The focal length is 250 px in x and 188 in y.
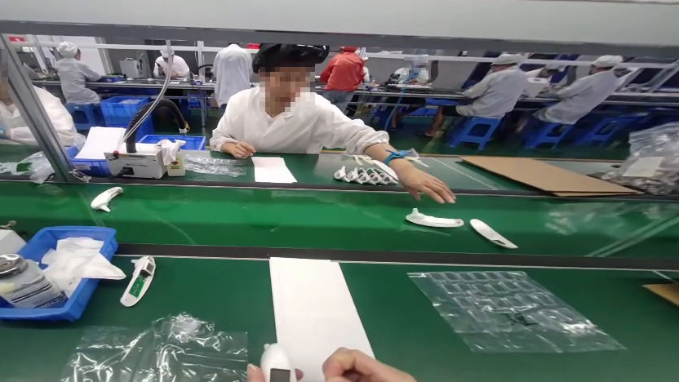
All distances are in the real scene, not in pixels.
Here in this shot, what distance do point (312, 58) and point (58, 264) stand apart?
894mm

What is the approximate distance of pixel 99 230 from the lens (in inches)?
13.55

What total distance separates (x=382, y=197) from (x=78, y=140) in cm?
109.0

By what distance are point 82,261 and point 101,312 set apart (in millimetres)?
118

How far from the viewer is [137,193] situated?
0.69m

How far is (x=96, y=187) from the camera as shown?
0.58 meters

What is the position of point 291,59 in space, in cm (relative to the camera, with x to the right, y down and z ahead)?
(-13.2, -47.5, 74.0)

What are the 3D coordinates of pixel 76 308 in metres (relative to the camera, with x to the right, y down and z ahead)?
(-0.351, 0.221, 0.235)

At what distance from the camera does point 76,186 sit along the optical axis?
22.22 inches

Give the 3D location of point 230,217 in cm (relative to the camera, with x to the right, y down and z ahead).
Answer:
(-41.2, 13.9, 94.7)

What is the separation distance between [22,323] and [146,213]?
60.8 centimetres

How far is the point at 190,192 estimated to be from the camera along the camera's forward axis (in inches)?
32.48

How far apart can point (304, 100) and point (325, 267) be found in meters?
0.80

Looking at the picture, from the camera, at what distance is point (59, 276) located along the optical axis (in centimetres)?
26.6

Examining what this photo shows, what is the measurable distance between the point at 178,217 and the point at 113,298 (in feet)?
1.95

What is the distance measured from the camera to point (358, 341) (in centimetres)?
38.0

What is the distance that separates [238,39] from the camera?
8.676 feet

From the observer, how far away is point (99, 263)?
0.928 feet
